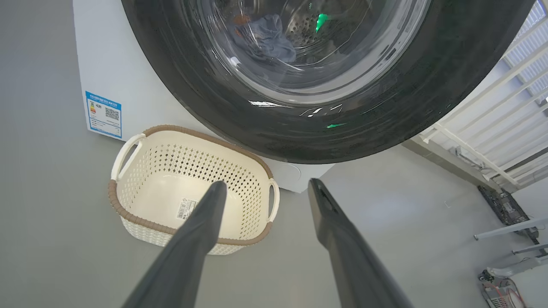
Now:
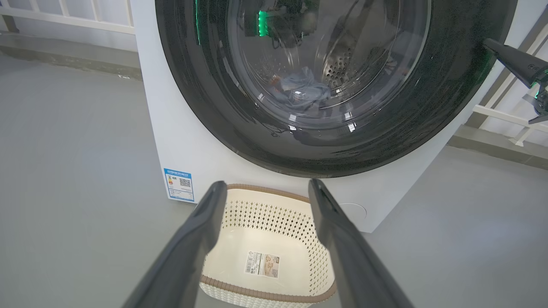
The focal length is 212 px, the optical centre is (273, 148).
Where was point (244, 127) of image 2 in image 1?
[199, 62]
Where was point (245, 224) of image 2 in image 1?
[181, 171]
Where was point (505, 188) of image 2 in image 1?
[406, 173]
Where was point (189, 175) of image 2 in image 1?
[119, 106]
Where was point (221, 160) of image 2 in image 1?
[163, 95]
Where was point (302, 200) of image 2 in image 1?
[245, 155]
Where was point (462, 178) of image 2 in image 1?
[378, 159]
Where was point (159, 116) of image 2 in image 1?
[87, 21]
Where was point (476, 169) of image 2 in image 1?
[390, 154]
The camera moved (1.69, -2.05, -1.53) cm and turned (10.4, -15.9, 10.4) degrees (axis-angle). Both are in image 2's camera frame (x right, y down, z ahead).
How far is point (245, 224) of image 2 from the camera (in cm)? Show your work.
Same point in image 1: (181, 171)
Lens distortion: small
Without the rotation = (181, 171) rotated by (-10.4, 15.9, -10.4) degrees = (251, 219)
Parallax in x = 251 - 245 = 6 px, too small to triangulate
Depth by eye ≈ 56.0 cm
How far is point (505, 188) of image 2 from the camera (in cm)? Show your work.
Same point in image 1: (406, 173)
Lens distortion: too large to triangulate
Depth by eye ≈ 94.6 cm
